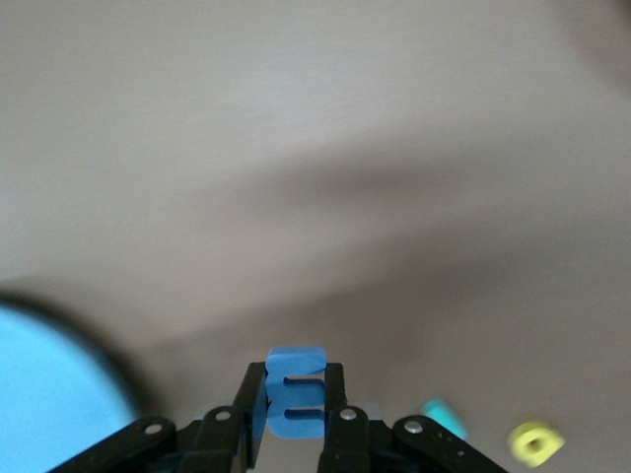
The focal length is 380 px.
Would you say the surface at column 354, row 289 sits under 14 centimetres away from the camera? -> Nope.
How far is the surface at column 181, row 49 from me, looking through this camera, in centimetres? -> 19.9 centimetres.
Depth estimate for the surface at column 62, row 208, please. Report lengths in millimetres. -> 223 millimetres.
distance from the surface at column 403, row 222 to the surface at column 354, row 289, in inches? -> 1.9 inches.
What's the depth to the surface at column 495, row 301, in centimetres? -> 22.6 centimetres.
